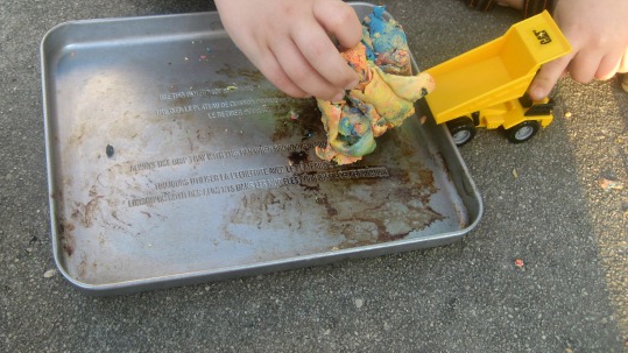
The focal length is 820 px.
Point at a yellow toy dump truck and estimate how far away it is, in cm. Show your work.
Position in the image: (498, 83)
Opposite edges: (446, 124), (562, 33)
Span in pixels = √((562 − 446)² + (124 − 33)²) = 147 px
Real span ≈ 8.8 cm
Depth = focal length × real span ÷ span in pixels = 820 × 8.8 ÷ 147 = 49.1 cm
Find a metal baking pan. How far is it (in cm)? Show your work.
Position in the image: (219, 164)
Opposite edges: (44, 122), (478, 220)
Span in pixels = √((478 − 44)² + (220 − 122)²) = 445 px
Real span ≈ 26.7 cm
Depth = focal length × real span ÷ span in pixels = 820 × 26.7 ÷ 445 = 49.2 cm
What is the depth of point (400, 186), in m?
0.499
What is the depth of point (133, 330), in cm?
46.2
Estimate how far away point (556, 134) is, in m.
0.547
